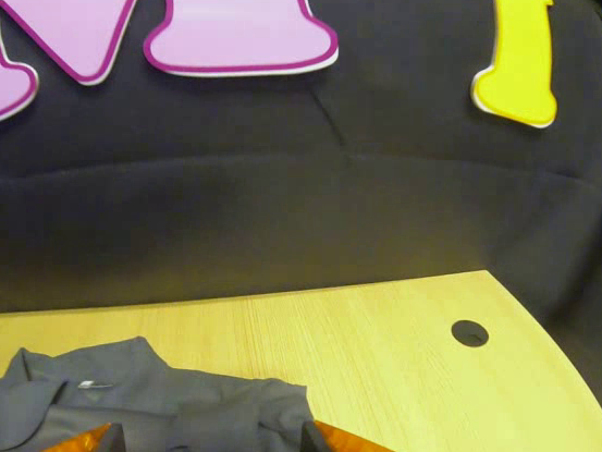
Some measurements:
Q: What depth does the camera see pixel (410, 363) at?
a: 26.5 cm
b: 37.1 cm
A: b
Q: What depth does the camera see the table at (375, 351) at?
a: 39.0 cm
b: 77.0 cm
A: a
Q: What depth does the camera see pixel (401, 429) at?
a: 27.9 cm
b: 9.0 cm
c: 5.1 cm
d: 15.8 cm
A: a
